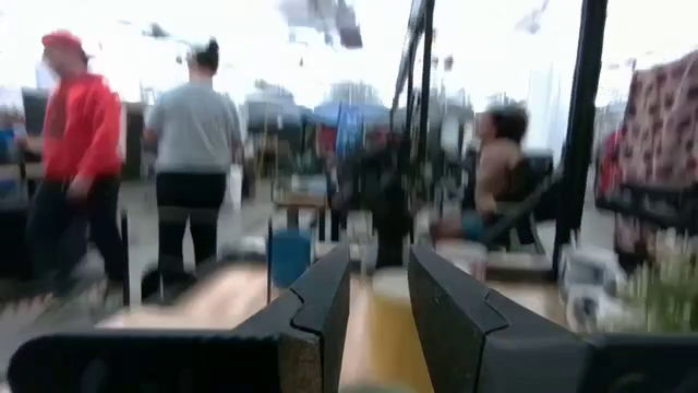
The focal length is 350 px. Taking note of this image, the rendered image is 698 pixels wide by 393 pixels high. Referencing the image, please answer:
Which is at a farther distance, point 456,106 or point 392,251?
point 456,106

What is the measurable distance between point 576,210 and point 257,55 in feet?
13.988

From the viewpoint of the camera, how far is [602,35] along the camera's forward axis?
64.9 centimetres

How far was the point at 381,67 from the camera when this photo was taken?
4149 mm

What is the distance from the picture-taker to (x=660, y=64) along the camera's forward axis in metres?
2.396

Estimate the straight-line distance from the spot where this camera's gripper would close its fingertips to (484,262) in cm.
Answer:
51.1

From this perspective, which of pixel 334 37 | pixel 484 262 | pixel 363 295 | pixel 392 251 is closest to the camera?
pixel 484 262

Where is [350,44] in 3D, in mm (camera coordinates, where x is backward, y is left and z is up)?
(-4150, 10, 1834)

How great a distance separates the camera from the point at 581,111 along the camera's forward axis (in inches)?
26.51

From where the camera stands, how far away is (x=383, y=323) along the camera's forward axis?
0.383 m

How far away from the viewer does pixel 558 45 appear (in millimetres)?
3535

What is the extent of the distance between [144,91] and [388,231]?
13.160 feet

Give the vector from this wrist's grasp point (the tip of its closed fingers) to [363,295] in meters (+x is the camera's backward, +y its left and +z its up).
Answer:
(-0.556, -0.013, -0.160)

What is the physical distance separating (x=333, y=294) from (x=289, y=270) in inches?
24.23

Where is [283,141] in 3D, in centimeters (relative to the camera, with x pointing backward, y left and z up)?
(-444.1, 86.0, 73.6)

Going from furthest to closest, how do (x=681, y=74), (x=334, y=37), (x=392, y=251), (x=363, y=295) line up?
(x=334, y=37), (x=681, y=74), (x=392, y=251), (x=363, y=295)

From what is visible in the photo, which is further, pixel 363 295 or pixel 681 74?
pixel 681 74

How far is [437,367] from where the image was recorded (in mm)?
82

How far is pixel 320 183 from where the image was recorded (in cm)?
218.1

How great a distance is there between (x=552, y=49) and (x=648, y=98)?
1315mm

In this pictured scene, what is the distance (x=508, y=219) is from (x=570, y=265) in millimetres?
178

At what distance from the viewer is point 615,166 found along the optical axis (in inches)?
116.58

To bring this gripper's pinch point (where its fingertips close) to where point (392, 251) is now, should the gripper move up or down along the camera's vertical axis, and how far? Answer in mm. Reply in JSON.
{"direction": "down", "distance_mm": 91}

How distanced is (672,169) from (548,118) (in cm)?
150.9

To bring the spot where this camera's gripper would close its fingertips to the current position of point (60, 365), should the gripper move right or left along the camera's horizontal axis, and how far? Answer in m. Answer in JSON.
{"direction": "left", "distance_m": 0.038}

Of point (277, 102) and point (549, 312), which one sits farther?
point (277, 102)

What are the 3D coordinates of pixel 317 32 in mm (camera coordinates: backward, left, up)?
(-4175, 398, 1990)
